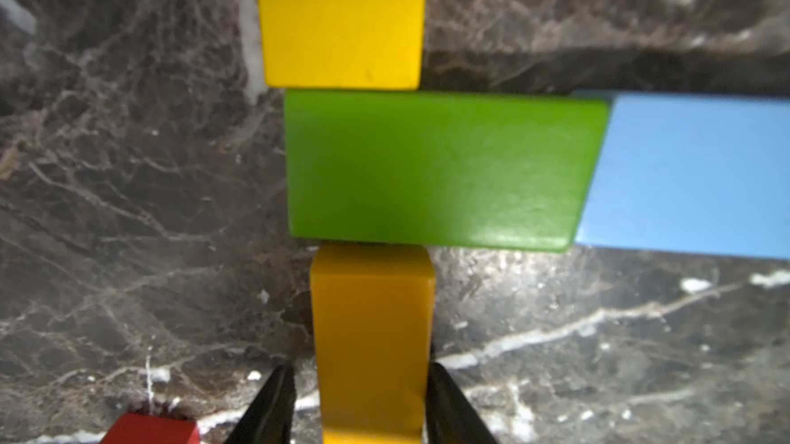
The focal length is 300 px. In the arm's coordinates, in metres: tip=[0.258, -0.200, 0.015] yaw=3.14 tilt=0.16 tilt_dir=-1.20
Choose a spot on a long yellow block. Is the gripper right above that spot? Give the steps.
Long yellow block: at (340, 17)
Going straight down, the gripper lands at: (354, 376)
Gap right in the picture ≈ -0.001 m
Gap up in the picture ≈ 0.091 m
Picture right, in the arm's axes = (cos(yaw), sin(yaw)) = (cos(3.14), sin(3.14)) = (-1.000, 0.002)
Picture up, in the arm's axes = (-sin(yaw), cos(yaw)) = (-0.002, -1.000)
Move = gap right * picture right + gap up * picture up = -0.001 * (-1.000, 0.002) + 0.091 * (-0.002, -1.000) = (0.001, -0.091) m
Goal = tip + move = (0.258, -0.200) + (0.001, -0.091) = (0.259, -0.291) m
Distance to move = sqrt(0.001^2 + (-0.091)^2) = 0.091 m
Lined up (within 0.02 m)? 0.091 >= 0.02, so no
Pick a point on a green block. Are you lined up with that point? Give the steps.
Green block: at (442, 169)
Going straight down, the gripper lands at: (354, 376)
Gap right in the picture ≈ 0.019 m
Gap up in the picture ≈ 0.065 m
Picture right, in the arm's axes = (cos(yaw), sin(yaw)) = (cos(3.14), sin(3.14)) = (-1.000, 0.002)
Picture up, in the arm's axes = (-sin(yaw), cos(yaw)) = (-0.002, -1.000)
Move = gap right * picture right + gap up * picture up = 0.019 * (-1.000, 0.002) + 0.065 * (-0.002, -1.000) = (-0.019, -0.065) m
Goal = tip + move = (0.258, -0.200) + (-0.019, -0.065) = (0.239, -0.265) m
Distance to move = sqrt((-0.019)^2 + (-0.065)^2) = 0.068 m
Lined up (within 0.02 m)? 0.068 >= 0.02, so no
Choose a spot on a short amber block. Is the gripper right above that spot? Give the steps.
Short amber block: at (371, 341)
Going straight down, the gripper lands at: (354, 376)
Gap right in the picture ≈ 0.005 m
Gap up in the picture ≈ 0.024 m
Picture right, in the arm's axes = (cos(yaw), sin(yaw)) = (cos(3.14), sin(3.14)) = (-1.000, 0.002)
Picture up, in the arm's axes = (-sin(yaw), cos(yaw)) = (-0.002, -1.000)
Move = gap right * picture right + gap up * picture up = 0.005 * (-1.000, 0.002) + 0.024 * (-0.002, -1.000) = (-0.005, -0.024) m
Goal = tip + move = (0.258, -0.200) + (-0.005, -0.024) = (0.253, -0.224) m
Distance to move = sqrt((-0.005)^2 + (-0.024)^2) = 0.025 m
Lined up (within 0.02 m)? 0.025 >= 0.02, so no
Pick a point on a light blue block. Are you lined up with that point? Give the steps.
Light blue block: at (694, 173)
Going straight down, the gripper lands at: (354, 376)
Gap right in the picture ≈ 0.065 m
Gap up in the picture ≈ 0.065 m
Picture right, in the arm's axes = (cos(yaw), sin(yaw)) = (cos(3.14), sin(3.14)) = (-1.000, 0.002)
Picture up, in the arm's axes = (-sin(yaw), cos(yaw)) = (-0.002, -1.000)
Move = gap right * picture right + gap up * picture up = 0.065 * (-1.000, 0.002) + 0.065 * (-0.002, -1.000) = (-0.065, -0.065) m
Goal = tip + move = (0.258, -0.200) + (-0.065, -0.065) = (0.193, -0.265) m
Distance to move = sqrt((-0.065)^2 + (-0.065)^2) = 0.092 m
Lined up (within 0.02 m)? 0.092 >= 0.02, so no
